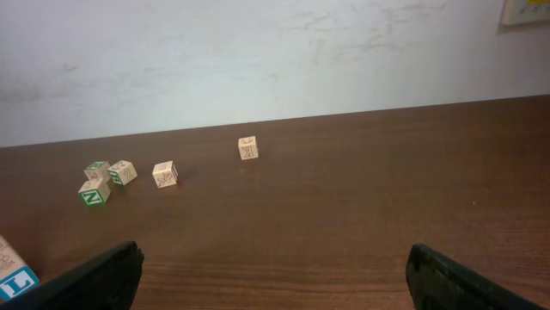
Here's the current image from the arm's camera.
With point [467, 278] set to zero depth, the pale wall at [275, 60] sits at 501 mm.
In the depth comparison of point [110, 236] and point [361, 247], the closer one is point [361, 247].
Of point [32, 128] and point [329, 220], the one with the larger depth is point [32, 128].
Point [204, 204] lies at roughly 405 mm from the camera.
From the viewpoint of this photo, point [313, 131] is 557 mm away.
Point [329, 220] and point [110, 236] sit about 292 mm from each other.
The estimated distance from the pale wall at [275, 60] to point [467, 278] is 549 mm.
